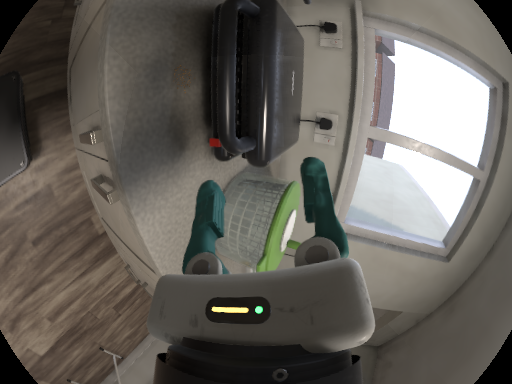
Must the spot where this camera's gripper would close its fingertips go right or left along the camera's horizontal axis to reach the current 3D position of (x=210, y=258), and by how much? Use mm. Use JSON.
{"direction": "left", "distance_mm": 24}

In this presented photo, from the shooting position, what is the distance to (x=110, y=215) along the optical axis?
0.45 meters

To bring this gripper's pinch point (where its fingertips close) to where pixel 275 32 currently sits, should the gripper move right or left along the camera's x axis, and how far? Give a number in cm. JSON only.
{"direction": "right", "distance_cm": 2.5}

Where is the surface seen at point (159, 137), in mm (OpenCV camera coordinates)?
(-131, -74, 206)

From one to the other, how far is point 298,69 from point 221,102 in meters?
0.24

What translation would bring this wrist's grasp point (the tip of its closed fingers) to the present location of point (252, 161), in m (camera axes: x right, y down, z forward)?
(-0.009, -0.040, 0.148)

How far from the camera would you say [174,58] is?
0.18 m

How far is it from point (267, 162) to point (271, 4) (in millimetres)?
254

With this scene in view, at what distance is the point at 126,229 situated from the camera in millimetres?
389

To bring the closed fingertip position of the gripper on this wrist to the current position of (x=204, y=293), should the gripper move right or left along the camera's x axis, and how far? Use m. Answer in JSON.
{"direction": "left", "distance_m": 0.019}

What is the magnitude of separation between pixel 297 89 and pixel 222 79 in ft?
0.73

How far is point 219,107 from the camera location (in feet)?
0.60

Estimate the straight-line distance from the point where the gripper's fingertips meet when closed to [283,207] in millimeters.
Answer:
210

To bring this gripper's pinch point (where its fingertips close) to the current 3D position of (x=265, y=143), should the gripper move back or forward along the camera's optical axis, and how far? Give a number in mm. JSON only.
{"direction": "forward", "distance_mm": 129}

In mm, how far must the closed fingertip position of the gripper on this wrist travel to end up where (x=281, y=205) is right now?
208

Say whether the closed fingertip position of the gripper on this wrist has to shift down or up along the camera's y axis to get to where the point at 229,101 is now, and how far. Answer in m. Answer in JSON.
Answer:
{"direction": "up", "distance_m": 0.096}

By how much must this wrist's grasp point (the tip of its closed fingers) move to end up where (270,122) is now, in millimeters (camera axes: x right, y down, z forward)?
(18, -94, 118)

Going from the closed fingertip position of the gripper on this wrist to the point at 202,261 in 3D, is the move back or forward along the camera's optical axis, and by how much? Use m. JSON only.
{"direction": "back", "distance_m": 0.050}

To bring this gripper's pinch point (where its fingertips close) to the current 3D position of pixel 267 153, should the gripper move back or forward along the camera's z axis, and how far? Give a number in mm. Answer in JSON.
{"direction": "forward", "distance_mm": 138}

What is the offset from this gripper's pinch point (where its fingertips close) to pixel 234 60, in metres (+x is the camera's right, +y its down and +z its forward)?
(-0.028, -0.142, 0.036)
